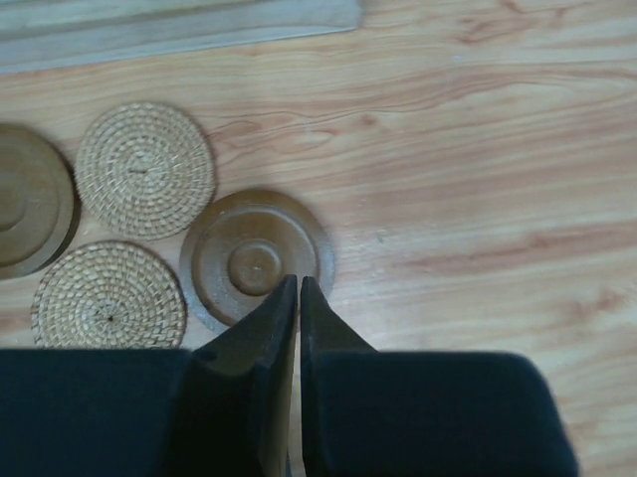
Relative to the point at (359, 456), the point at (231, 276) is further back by 25.0 cm.
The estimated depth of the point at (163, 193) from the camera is 27.9 cm.
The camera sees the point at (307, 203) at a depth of 28.5 cm.
